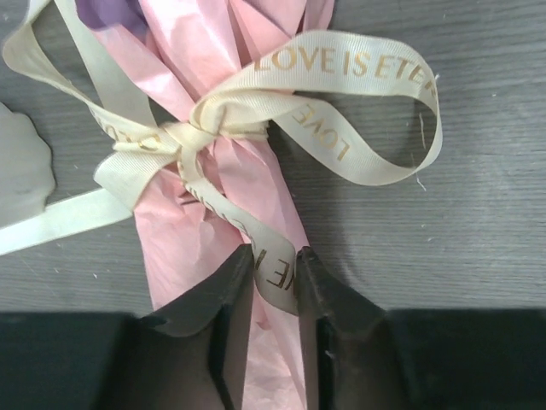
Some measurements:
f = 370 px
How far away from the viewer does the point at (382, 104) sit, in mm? 180 millimeters
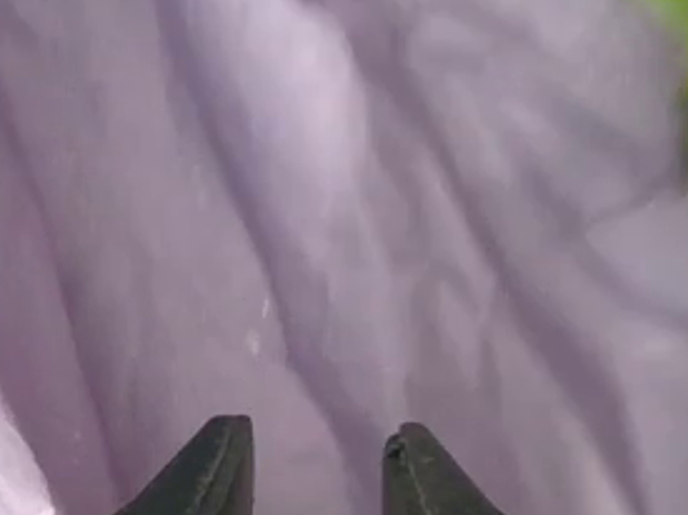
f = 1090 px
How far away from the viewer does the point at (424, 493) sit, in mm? 110 millimeters
